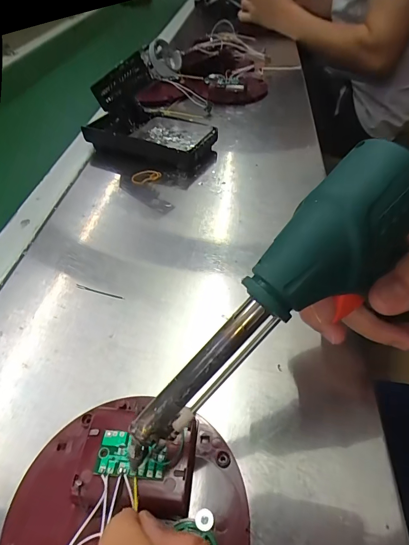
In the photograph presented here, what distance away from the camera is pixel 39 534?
0.554 ft

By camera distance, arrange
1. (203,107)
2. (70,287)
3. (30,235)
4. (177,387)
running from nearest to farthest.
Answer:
(177,387) → (70,287) → (30,235) → (203,107)

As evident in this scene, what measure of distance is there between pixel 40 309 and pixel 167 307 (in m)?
0.103

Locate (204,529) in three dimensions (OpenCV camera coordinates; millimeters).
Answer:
(0, 123, 163)

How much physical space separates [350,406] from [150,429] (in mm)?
176

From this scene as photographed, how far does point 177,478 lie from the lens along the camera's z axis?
0.557 ft

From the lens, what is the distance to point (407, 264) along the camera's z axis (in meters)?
0.163

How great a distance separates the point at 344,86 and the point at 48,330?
0.889 meters

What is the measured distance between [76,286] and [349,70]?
0.821 metres

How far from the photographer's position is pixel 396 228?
0.451ft

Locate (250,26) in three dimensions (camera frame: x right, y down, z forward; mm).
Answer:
(111, -593, 817)

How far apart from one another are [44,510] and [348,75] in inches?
37.64

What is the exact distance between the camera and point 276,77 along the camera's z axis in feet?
2.193

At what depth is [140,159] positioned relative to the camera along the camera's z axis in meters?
0.440

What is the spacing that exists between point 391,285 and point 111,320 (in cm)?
19.5

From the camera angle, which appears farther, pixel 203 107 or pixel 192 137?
pixel 203 107

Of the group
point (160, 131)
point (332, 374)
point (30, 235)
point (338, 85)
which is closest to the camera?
point (332, 374)

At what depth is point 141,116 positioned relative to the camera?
0.476 m

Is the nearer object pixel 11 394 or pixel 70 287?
pixel 11 394

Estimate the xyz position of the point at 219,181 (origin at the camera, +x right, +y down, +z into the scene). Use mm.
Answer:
(18, -106, 394)

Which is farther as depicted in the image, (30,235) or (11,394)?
(30,235)

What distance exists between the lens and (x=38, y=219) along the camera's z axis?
14.12 inches

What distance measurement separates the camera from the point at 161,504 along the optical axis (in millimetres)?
167
